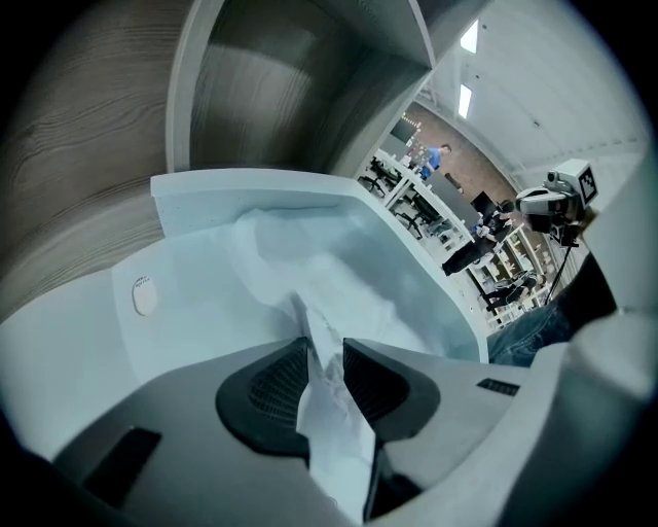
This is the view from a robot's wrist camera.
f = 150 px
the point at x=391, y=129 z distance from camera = 195 mm
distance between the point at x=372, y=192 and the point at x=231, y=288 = 3141 mm
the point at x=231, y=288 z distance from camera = 107 mm
